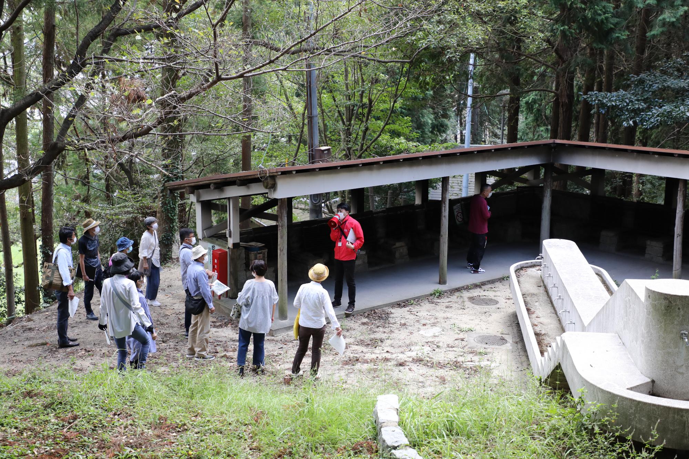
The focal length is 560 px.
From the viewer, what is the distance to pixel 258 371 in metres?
7.04

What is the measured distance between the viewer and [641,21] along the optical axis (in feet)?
55.1

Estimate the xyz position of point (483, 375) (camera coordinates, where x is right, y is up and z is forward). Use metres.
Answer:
(1.82, -1.91, 7.33)

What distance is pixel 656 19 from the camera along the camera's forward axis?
50.3ft

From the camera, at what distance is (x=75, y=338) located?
8.77 m

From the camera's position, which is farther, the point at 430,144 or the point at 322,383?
the point at 430,144

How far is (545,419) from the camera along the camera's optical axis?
15.5ft

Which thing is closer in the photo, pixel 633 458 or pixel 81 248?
pixel 633 458

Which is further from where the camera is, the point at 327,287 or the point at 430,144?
the point at 430,144

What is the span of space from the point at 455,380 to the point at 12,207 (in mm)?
22698

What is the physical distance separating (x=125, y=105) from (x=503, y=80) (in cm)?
1290

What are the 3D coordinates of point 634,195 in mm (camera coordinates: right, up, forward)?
(12506, 1486, 24109)

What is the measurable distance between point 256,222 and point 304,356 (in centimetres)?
1392

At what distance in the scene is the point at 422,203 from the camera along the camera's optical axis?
14578 millimetres

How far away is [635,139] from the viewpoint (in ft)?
70.2

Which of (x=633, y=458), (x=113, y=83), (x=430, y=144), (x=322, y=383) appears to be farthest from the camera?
(x=430, y=144)

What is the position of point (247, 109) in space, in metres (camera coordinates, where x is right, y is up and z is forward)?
(-2.54, 3.14, 14.64)

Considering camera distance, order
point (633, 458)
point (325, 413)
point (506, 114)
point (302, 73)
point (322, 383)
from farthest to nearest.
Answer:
point (506, 114)
point (302, 73)
point (322, 383)
point (325, 413)
point (633, 458)

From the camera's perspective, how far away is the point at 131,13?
10133 millimetres

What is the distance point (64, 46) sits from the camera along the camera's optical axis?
45.5 ft

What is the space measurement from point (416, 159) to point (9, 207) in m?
20.3

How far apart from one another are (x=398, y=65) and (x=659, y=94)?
8.60 m

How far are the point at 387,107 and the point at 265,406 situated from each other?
18.5 m
